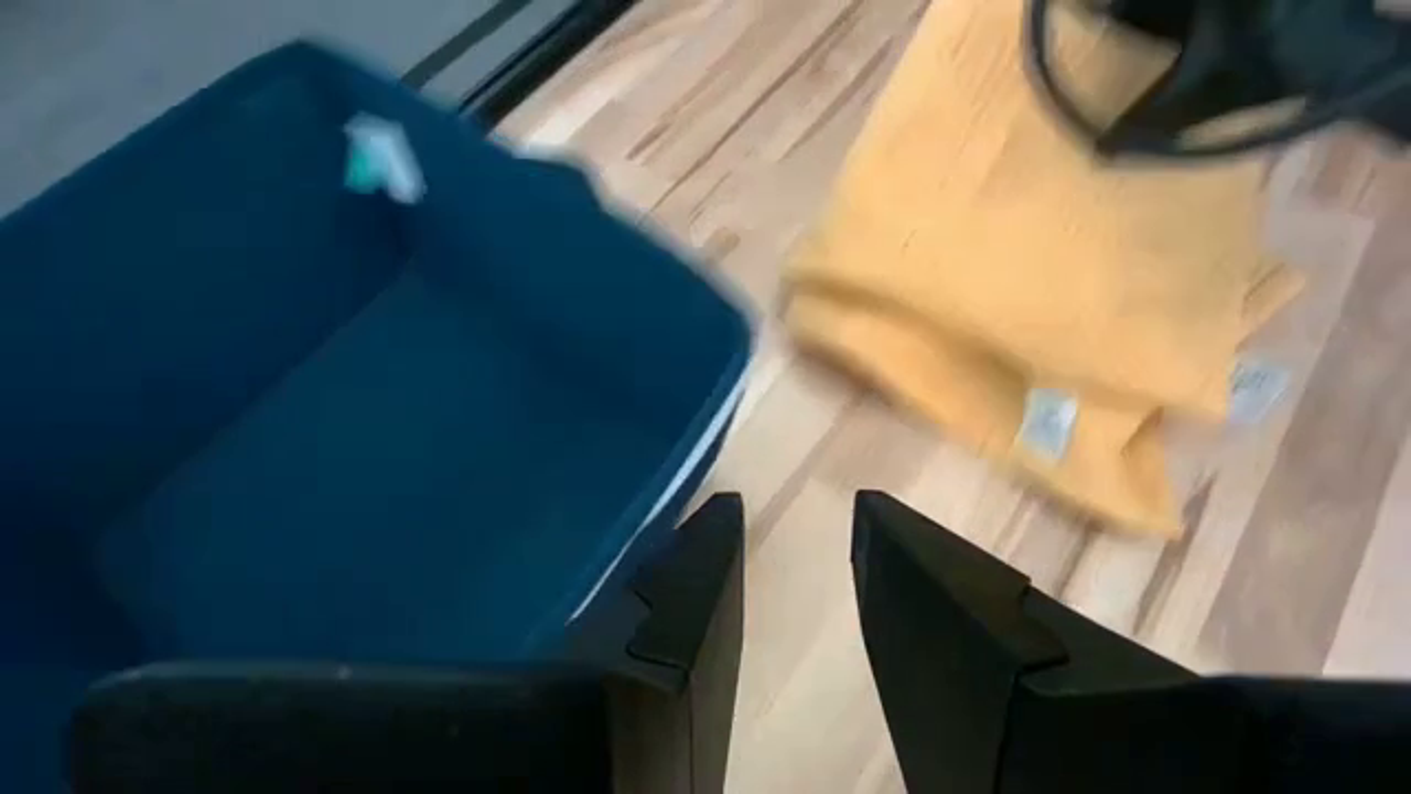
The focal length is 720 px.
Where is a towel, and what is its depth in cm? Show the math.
Pixel: (1037, 285)
Edges: (856, 144), (1236, 360)
Size in pixels = sqrt((1236 - 856)**2 + (360 - 144)**2) = 437 px
Real size ~ 20.5 cm
Distance = focal length * real size / size in pixels = 720 * 20.5 / 437 = 33.8 cm
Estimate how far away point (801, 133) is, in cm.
48.3
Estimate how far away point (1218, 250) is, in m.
0.323
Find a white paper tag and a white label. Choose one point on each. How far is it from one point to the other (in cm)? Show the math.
White paper tag: pixel (1050, 406), depth ~ 35.3 cm
White label: pixel (380, 151), depth ~ 34.8 cm
Gap in the image plane ~ 35.4 cm
Depth gap = 35.3 - 34.8 = 0.5 cm
Total distance = sqrt(gap in the image plane**2 + depth gap**2) = sqrt(35.4**2 + 0.5**2) = 35.4 cm
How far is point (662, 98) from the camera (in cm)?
51.1
